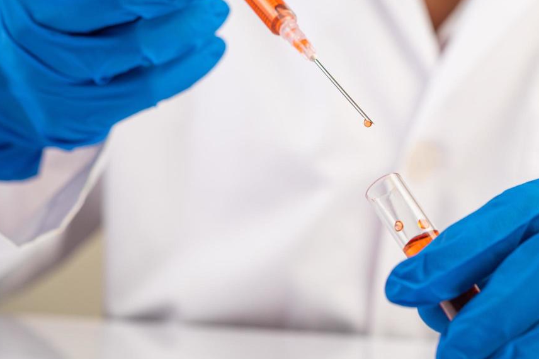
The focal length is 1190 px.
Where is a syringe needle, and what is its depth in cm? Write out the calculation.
Location: (342, 91)
Endpoints: (313, 58), (371, 125)
Size in the image = sqrt((371 - 313)^2 + (125 - 58)^2) = 89 px
Real size: about 3.5 cm
Distance from the camera = focal length * real size / size in the image = 1190 * 3.5 / 89 = 46.8 cm
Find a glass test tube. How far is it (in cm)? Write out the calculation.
Location: (408, 226)
Endpoints: (379, 178), (461, 308)
Size in the image = sqrt((461 - 379)^2 + (308 - 178)^2) = 154 px
Real size: about 6.2 cm
Distance from the camera = focal length * real size / size in the image = 1190 * 6.2 / 154 = 47.9 cm
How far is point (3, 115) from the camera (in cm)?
61.7
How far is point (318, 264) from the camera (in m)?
0.705
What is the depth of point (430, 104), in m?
0.695
